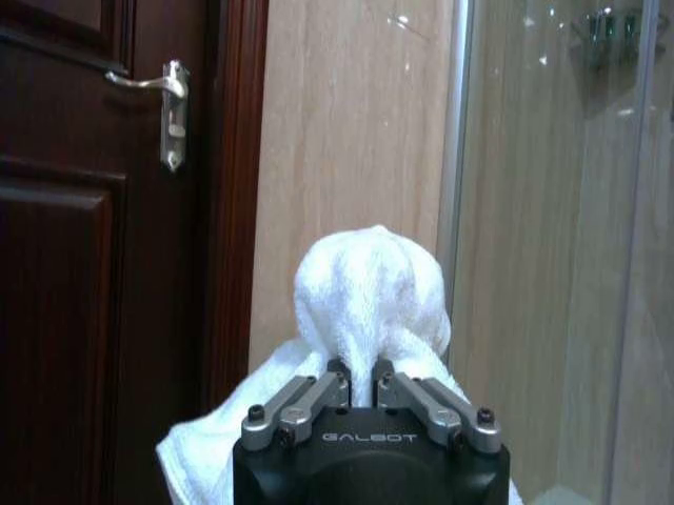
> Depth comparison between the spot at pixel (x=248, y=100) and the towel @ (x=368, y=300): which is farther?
The spot at pixel (x=248, y=100).
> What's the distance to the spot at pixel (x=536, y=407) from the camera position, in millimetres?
Roughly 1234 millimetres.
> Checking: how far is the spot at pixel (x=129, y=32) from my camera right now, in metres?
Roughly 0.591 metres.
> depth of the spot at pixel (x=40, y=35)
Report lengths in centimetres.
Roughly 53.8 centimetres.
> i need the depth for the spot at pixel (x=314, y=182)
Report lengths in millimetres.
Roughly 679 millimetres.
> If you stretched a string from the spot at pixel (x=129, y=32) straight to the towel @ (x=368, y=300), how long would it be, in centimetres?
Roughly 61.5 centimetres.
